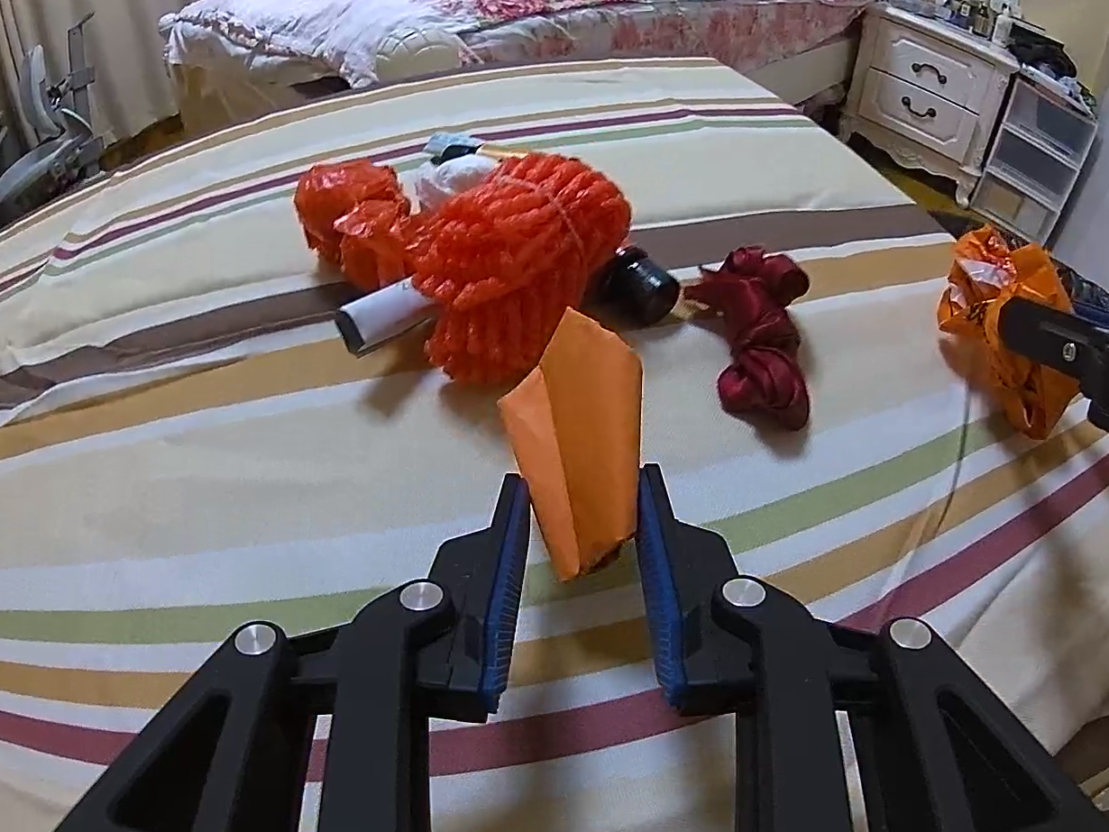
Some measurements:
How wide does the orange paper at pixel 574,416 measure?
~2.9 cm
Say which is more distant from the camera: the orange paper at pixel 574,416 or the dark red ribbon.
the dark red ribbon
Using depth, how far is the dark red ribbon at pixel 755,287 from the orange paper at pixel 574,416?
~9.0 cm
